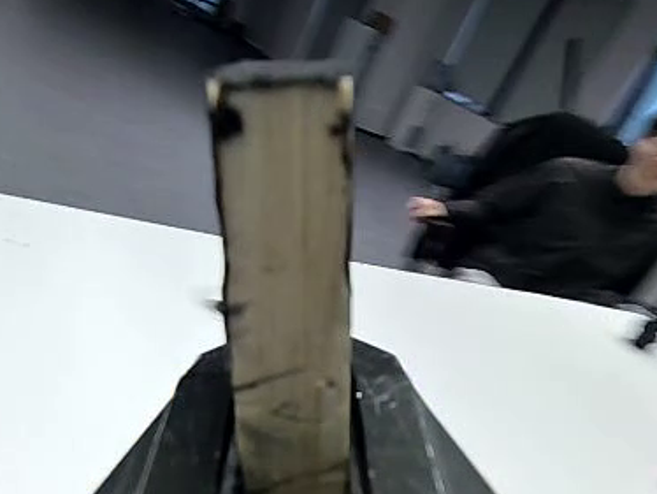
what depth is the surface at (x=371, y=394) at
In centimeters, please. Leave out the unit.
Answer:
7.0
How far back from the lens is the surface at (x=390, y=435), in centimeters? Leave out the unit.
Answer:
6.3
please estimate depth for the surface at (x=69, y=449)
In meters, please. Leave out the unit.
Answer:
0.272
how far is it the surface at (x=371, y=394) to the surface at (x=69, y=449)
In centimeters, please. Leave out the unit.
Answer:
26.5
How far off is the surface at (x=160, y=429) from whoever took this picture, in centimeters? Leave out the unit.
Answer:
6.4
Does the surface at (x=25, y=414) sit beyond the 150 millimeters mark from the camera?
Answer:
Yes
